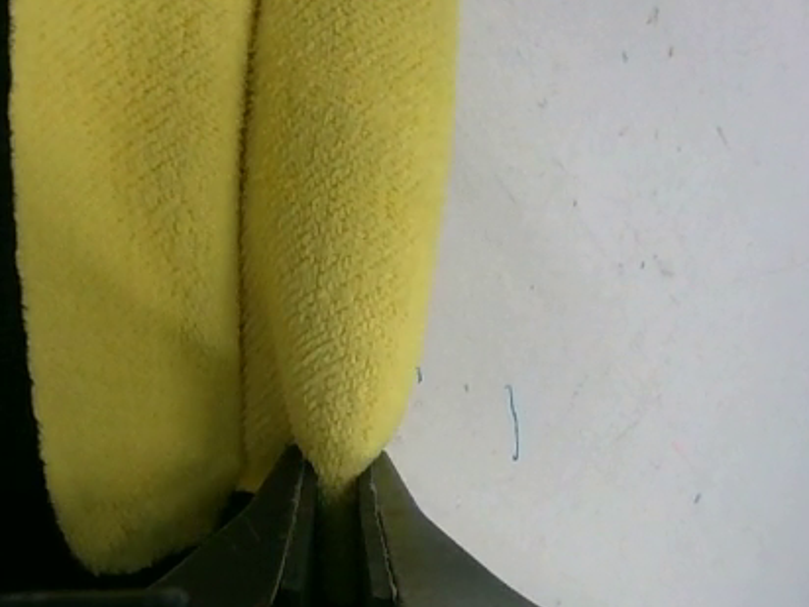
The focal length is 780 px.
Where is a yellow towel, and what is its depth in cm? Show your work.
Location: (187, 358)
Edges: (18, 231), (436, 231)
Size in the image = 436 - 18 = 418 px
True size ~ 7.4 cm
Distance from the camera = focal length * true size / size in the image = 780 * 7.4 / 418 = 13.8 cm
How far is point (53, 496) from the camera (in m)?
0.131
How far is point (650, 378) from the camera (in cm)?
27.5
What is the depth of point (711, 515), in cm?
33.0
